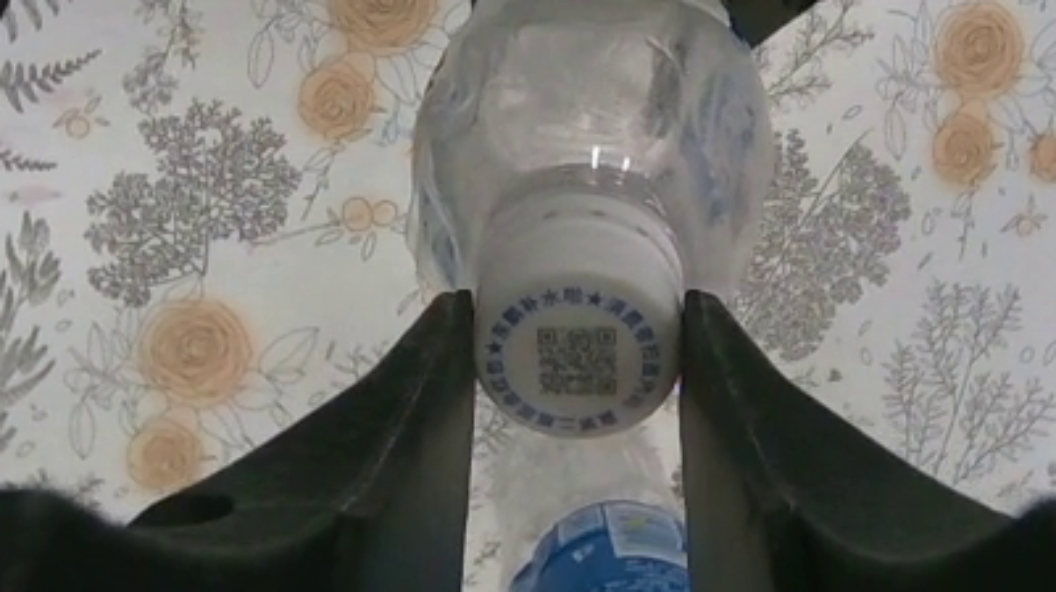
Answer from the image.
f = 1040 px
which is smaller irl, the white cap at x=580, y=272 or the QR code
The QR code.
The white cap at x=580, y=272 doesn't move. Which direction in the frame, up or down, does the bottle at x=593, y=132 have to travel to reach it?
Down.
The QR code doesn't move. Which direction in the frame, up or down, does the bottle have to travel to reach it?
Down.
